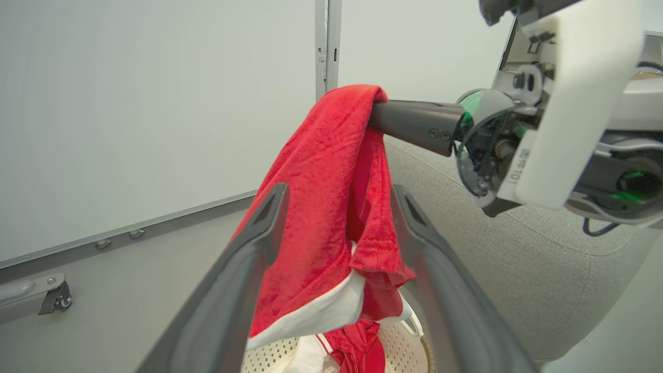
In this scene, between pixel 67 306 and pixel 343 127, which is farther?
pixel 67 306

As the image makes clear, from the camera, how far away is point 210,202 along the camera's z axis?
2.570 ft

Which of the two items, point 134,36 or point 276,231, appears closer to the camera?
point 276,231

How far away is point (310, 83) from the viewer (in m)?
0.78

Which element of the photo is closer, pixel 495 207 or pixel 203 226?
pixel 495 207

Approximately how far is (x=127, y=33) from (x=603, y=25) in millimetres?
712

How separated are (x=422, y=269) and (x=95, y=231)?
868 millimetres

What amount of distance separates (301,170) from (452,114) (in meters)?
0.09

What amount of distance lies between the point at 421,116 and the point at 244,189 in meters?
0.77

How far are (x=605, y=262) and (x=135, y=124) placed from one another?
2.993 ft

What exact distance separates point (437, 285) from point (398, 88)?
1.00 metres

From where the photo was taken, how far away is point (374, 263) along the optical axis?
0.14 m

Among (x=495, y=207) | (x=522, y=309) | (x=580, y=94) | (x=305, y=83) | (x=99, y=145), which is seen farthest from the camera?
(x=305, y=83)

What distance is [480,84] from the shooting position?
4.093ft

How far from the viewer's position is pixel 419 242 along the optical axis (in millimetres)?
78

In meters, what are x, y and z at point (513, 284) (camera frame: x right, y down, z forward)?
(0.280, 0.164, 0.383)

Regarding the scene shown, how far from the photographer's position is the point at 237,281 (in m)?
0.07

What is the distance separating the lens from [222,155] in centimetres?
73.4

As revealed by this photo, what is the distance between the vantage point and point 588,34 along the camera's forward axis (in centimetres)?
8.3

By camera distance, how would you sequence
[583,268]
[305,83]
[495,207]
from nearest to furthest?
[495,207], [583,268], [305,83]

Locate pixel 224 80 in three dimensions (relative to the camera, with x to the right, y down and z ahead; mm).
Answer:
(-275, -253, 644)

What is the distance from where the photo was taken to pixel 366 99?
0.14m

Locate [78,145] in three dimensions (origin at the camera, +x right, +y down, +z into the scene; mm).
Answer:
(-568, -75, 542)
